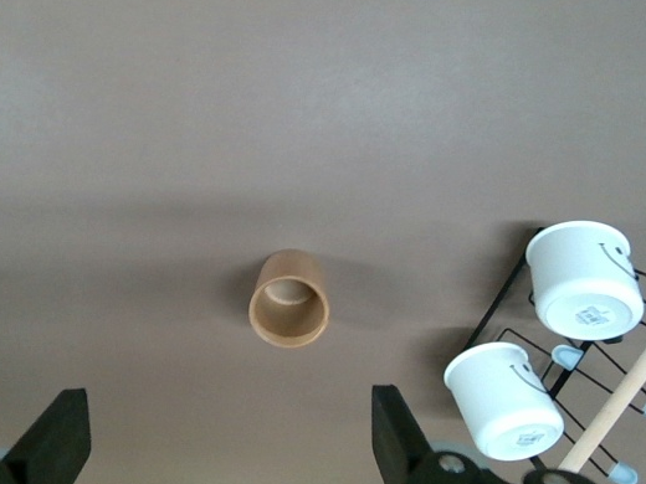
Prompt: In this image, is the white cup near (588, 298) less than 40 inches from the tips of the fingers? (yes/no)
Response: Yes

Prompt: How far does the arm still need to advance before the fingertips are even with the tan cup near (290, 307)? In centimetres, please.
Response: About 43.0 centimetres

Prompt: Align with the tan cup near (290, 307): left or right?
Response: Right

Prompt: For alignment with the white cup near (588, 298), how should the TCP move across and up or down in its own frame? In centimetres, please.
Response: 31.4 centimetres right, then 4.8 centimetres down

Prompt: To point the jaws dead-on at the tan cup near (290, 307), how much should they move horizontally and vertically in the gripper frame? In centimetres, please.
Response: 4.8 centimetres right, then 10.4 centimetres down

